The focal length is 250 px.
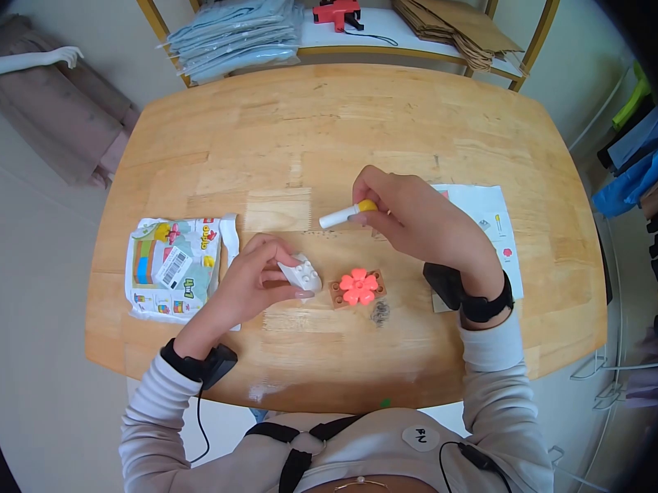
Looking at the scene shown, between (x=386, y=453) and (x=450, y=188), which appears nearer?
(x=386, y=453)

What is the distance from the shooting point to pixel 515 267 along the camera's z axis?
0.343 metres

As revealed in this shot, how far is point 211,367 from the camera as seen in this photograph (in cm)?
26.2

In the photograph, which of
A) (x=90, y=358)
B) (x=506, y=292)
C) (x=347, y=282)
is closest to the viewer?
(x=506, y=292)

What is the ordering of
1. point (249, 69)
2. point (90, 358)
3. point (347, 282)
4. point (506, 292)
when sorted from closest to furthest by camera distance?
point (506, 292) → point (347, 282) → point (90, 358) → point (249, 69)

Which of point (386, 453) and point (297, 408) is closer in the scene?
point (386, 453)

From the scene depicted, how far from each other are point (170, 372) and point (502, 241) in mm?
514

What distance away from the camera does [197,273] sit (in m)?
0.333

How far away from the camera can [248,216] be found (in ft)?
1.256

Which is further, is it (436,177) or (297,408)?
(436,177)

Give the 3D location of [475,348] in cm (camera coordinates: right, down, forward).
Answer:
(16.5, 10.9, 22.9)

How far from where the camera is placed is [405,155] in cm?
40.9

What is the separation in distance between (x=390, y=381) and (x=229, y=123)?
544mm

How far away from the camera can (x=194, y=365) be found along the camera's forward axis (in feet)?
0.773

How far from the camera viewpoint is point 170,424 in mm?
195

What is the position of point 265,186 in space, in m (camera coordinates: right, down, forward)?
(-0.103, -0.099, 0.399)

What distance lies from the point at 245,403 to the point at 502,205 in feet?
1.731

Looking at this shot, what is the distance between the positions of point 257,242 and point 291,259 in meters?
0.048

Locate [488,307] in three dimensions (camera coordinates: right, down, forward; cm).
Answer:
(15.0, 5.4, 19.6)

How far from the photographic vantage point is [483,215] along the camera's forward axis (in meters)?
0.371

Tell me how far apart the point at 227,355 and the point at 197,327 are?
0.072 meters

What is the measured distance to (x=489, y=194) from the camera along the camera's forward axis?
37.6 cm

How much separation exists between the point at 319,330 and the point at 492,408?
0.245m
